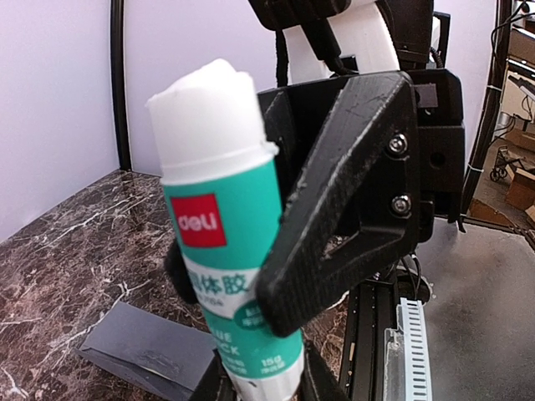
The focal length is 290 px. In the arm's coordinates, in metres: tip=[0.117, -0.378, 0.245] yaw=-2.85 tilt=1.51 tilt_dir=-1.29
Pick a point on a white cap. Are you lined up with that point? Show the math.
White cap: pixel (206, 117)
Going straight down, the gripper lands at: (267, 353)
Gap right in the image ≈ -0.015 m
Gap up in the image ≈ -0.011 m, ignoring height (the point only appears above the landing spot because of the viewpoint)
Image right, in the arm's axes = (cos(yaw), sin(yaw)) = (cos(-2.85), sin(-2.85)) = (-0.958, -0.287)
Image up, in the arm's axes = (-sin(yaw), cos(yaw)) = (0.287, -0.958)
Move = gap right × image right + gap up × image up = -0.015 × (-0.958, -0.287) + (-0.011) × (0.287, -0.958) = (0.011, 0.015) m
Target = tip + move = (0.117, -0.378) + (0.011, 0.015) = (0.128, -0.363) m
Distance to move = √(0.011² + 0.015²) = 0.019 m
Lined up (within 0.02 m)? 0.019 < 0.02, so yes
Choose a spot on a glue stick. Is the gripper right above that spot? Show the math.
Glue stick: pixel (214, 149)
Going straight down, the gripper lands at: (267, 353)
Gap right in the image ≈ -0.013 m
Gap up in the image ≈ -0.013 m, ignoring height (the point only appears above the landing spot because of the viewpoint)
Image right, in the arm's axes = (cos(yaw), sin(yaw)) = (cos(-2.85), sin(-2.85)) = (-0.958, -0.287)
Image up, in the arm's axes = (-sin(yaw), cos(yaw)) = (0.287, -0.958)
Move = gap right × image right + gap up × image up = -0.013 × (-0.958, -0.287) + (-0.013) × (0.287, -0.958) = (0.009, 0.016) m
Target = tip + move = (0.117, -0.378) + (0.009, 0.016) = (0.126, -0.362) m
Distance to move = √(0.009² + 0.016²) = 0.018 m
Lined up (within 0.02 m)? 0.018 < 0.02, so yes
